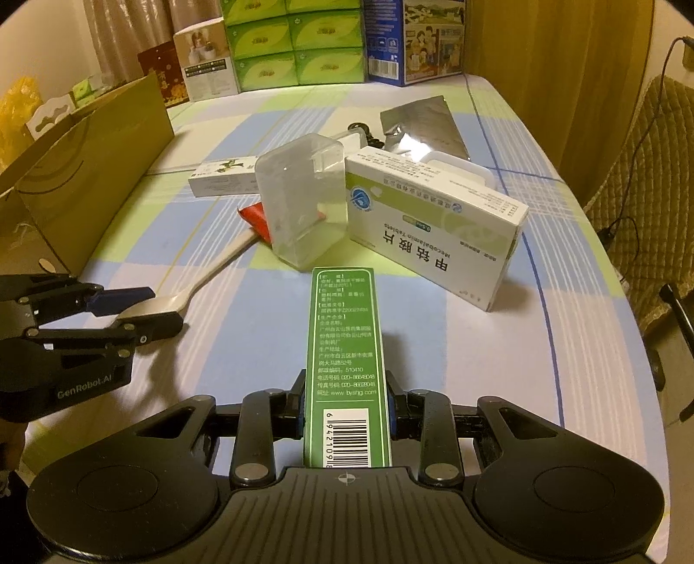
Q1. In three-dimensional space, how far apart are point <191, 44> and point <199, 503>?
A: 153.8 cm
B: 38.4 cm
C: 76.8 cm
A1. C

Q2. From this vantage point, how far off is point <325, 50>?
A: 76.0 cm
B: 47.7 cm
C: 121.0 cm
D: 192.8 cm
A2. B

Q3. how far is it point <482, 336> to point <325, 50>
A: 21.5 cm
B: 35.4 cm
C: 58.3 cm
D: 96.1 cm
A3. C

